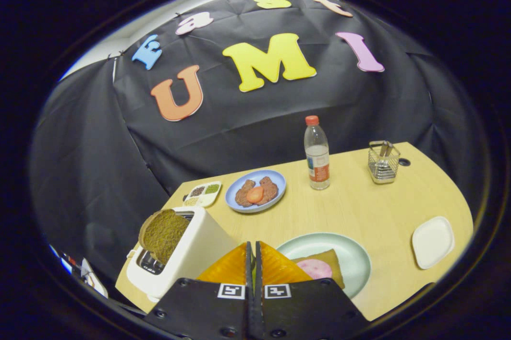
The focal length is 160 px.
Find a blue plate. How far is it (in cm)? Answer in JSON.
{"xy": [260, 174], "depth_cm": 58.5}
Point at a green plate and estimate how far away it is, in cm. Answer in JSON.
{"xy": [311, 243], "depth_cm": 27.7}
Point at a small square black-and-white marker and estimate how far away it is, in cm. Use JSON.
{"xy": [225, 289], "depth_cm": 5.9}
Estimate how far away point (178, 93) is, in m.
0.621
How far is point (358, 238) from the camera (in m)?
0.252
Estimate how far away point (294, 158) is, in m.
0.754
